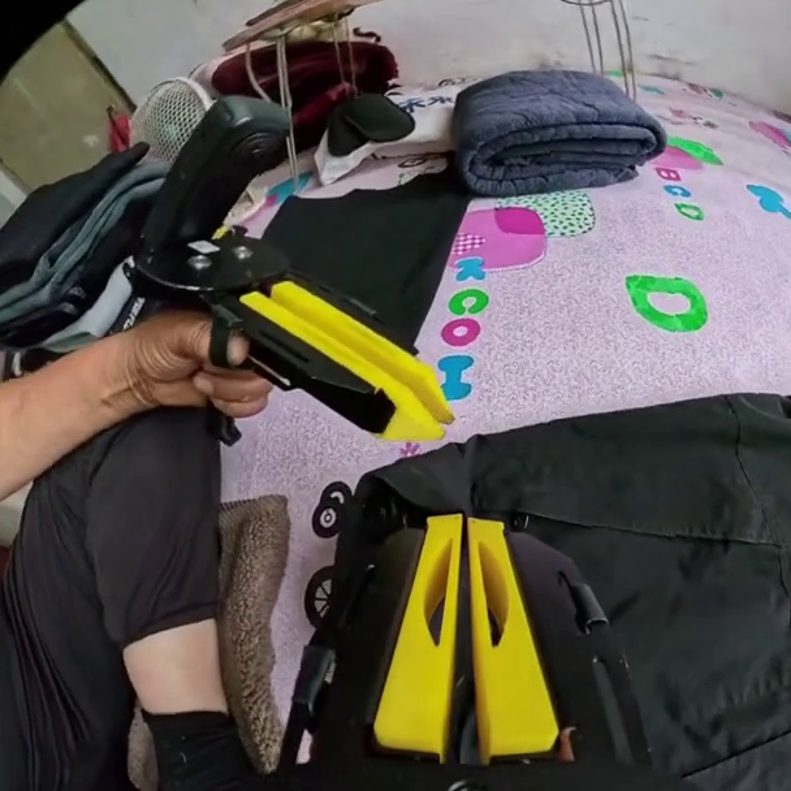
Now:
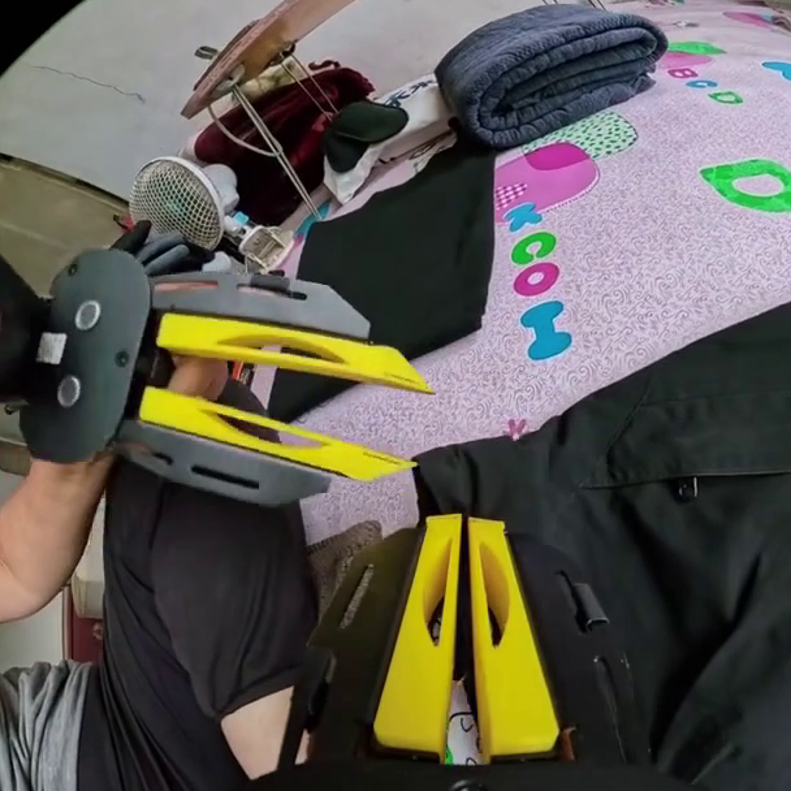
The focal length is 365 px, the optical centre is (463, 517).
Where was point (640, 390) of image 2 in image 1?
[506, 446]
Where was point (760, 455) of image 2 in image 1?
[578, 511]
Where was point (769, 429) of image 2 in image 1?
[590, 494]
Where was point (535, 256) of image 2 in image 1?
[467, 311]
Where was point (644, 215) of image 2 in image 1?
[563, 303]
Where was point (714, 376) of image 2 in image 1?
[562, 449]
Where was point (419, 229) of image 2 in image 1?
[381, 247]
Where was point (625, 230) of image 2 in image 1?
[542, 312]
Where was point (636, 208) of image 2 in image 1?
[560, 295]
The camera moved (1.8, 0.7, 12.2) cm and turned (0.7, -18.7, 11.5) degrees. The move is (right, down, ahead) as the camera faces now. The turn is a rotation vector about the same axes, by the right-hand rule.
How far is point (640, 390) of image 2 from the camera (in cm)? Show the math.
Match in image 1: (506, 446)
Lens distortion: too large to triangulate
Depth by eye ≈ 31.1 cm
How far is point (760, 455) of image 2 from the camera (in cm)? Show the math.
Match in image 1: (578, 511)
Lens distortion: too large to triangulate
Depth by eye ≈ 25.1 cm
